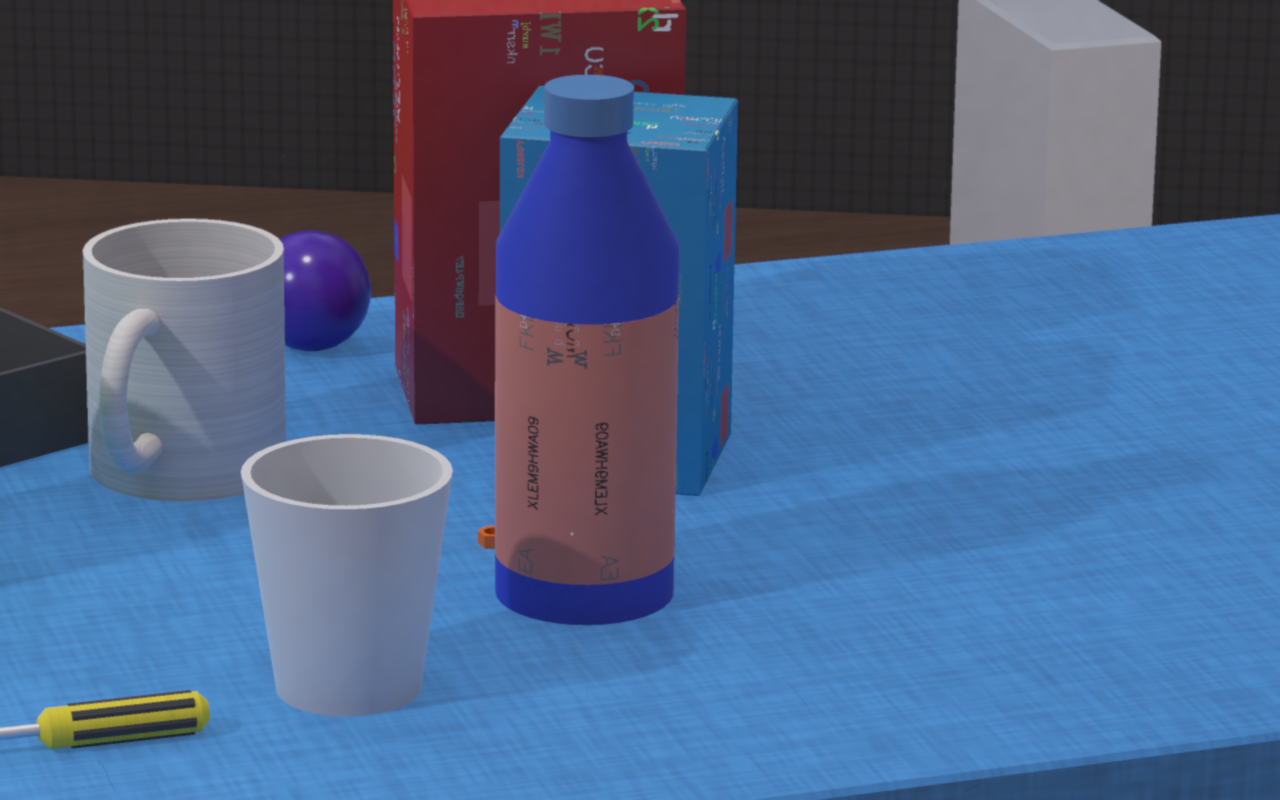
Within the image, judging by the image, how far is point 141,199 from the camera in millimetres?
5209

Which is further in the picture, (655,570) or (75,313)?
(75,313)

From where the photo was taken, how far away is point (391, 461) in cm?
156.0

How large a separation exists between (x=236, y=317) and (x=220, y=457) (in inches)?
2.09

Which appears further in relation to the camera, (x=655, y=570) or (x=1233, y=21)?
(x=1233, y=21)

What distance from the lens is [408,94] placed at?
1766 millimetres

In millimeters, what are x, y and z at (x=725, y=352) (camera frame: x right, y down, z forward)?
(32, -18, 1760)

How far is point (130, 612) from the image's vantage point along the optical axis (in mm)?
1616

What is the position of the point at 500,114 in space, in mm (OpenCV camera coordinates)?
(-52, -107, 1758)

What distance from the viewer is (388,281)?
4.950m

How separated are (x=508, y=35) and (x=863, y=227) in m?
3.411

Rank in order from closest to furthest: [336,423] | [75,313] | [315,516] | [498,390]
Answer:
[315,516] → [498,390] → [336,423] → [75,313]

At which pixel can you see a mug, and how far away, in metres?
[183, 356], 1.697 metres

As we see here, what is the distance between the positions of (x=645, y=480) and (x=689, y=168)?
140mm

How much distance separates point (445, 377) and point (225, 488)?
11.3 cm

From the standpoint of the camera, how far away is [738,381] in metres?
1.846

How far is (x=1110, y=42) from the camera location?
3772 millimetres

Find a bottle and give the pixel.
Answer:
[586,373]

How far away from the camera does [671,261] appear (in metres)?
1.586
